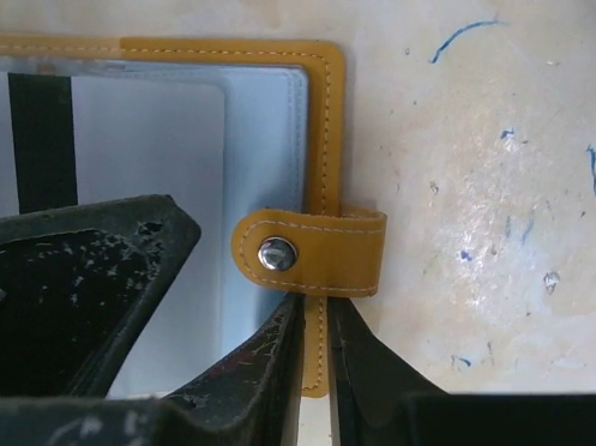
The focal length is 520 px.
> Determine whether the card holder at [216, 50] is within 11cm of the end-effector fingertips. True or false?
True.
> Please estimate the fingertips' distance from the shiny metal snap at [277, 253].
2.6cm.
